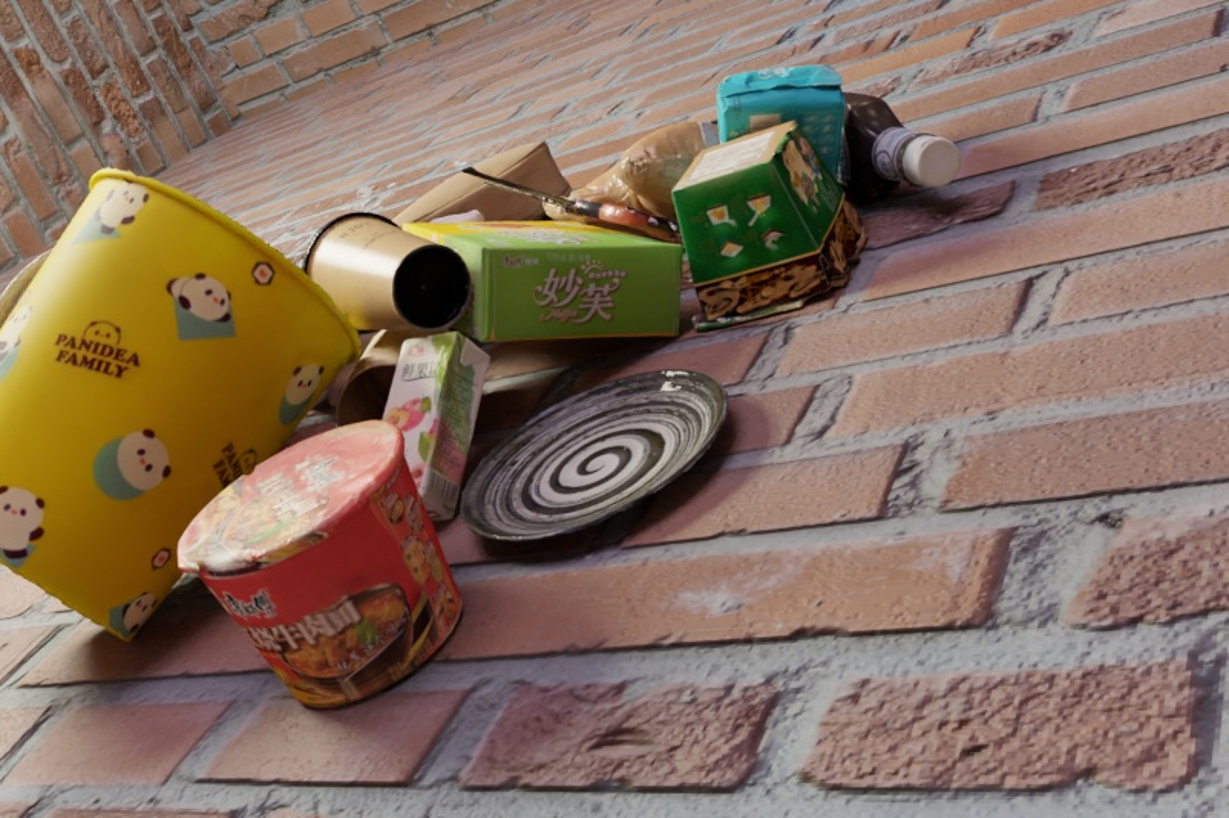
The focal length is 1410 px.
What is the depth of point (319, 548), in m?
0.729
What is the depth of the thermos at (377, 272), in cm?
100.9
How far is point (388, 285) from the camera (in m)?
1.171
